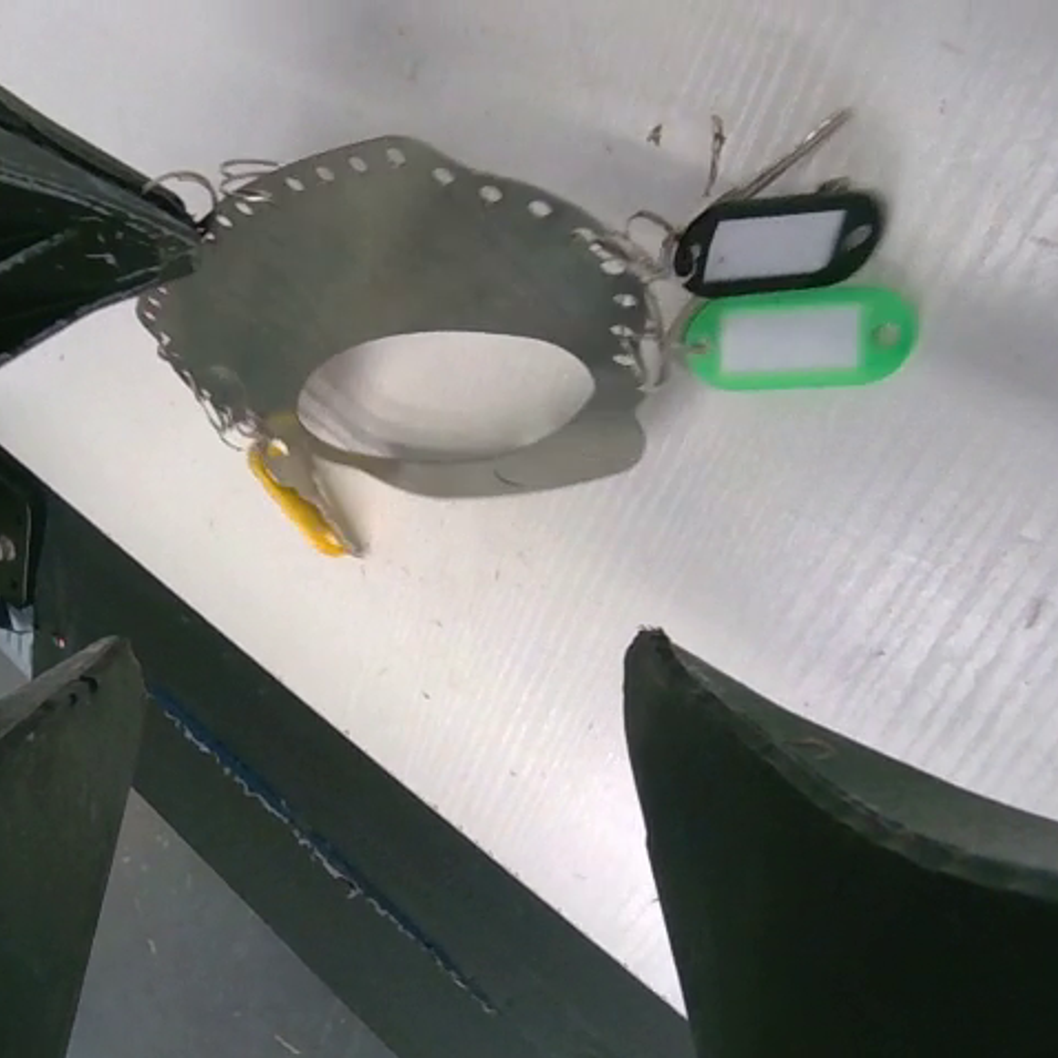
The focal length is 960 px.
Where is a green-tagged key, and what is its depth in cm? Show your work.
Pixel: (826, 337)
Edges: (797, 290), (804, 385)
Span in pixels = √((804 − 797)² + (385 − 290)²) = 95 px
Physical span ≈ 2.2 cm
Distance from the camera = focal length × physical span / span in pixels = 960 × 2.2 / 95 = 22.2 cm
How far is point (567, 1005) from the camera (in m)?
0.33
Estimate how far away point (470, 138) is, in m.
0.27
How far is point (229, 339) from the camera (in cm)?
23.9
